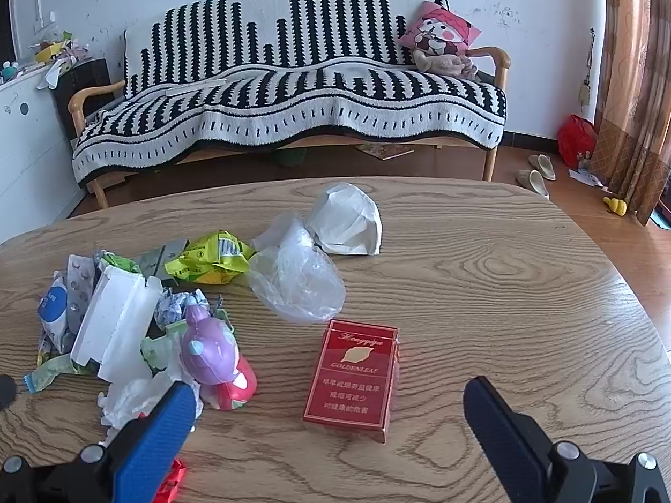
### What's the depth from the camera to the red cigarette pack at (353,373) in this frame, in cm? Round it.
The depth is 22 centimetres.

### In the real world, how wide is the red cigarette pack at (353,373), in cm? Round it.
6 centimetres or so.

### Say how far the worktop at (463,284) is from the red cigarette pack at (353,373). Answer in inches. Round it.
It's about 6 inches.

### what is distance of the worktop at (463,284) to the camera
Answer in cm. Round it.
It's 31 centimetres away.

